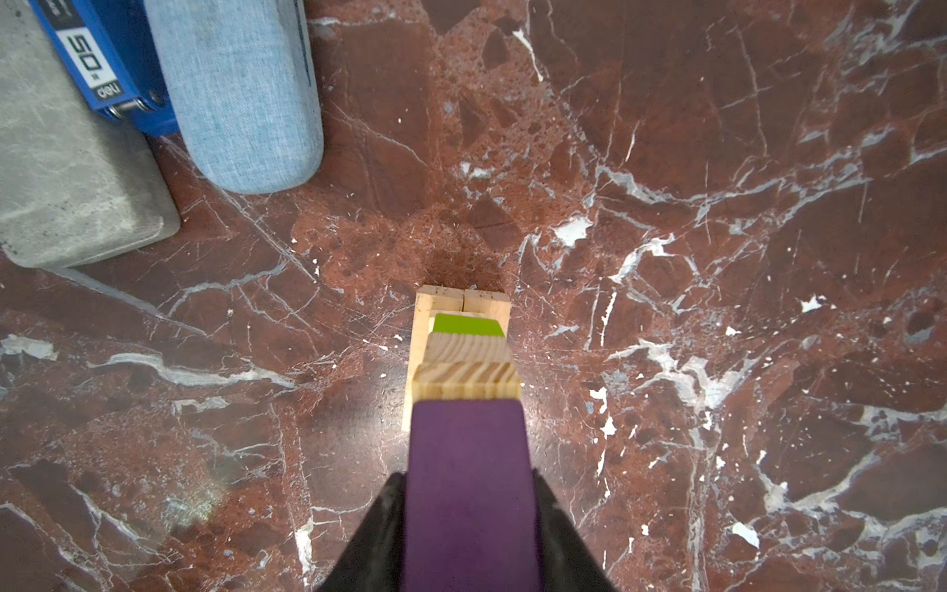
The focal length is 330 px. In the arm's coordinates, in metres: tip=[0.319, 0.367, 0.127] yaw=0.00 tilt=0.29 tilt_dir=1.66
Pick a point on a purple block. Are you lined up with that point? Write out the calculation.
Purple block: at (471, 527)
Where the gripper would land: (457, 489)
Error right in the image ≈ 0.004 m
Error up in the image ≈ 0.008 m (as if seen from straight overhead; perspective puts the point's pixel below the landing spot)
Image right, in the arm's axes = (cos(yaw), sin(yaw)) = (cos(0.00), sin(0.00)) = (1.000, 0.000)
Image up, in the arm's axes = (-sin(yaw), cos(yaw)) = (0.000, 1.000)
Move = error right × image right + error up × image up = 0.004 × (1.000, 0.000) + 0.008 × (0.000, 1.000) = (0.004, 0.008) m
Goal = tip + move = (0.319, 0.367) + (0.004, 0.008) = (0.323, 0.375) m
Length of the move = √(0.004² + 0.008²) = 0.009 m
Lined up (within 0.02 m)? 0.009 < 0.02, so yes
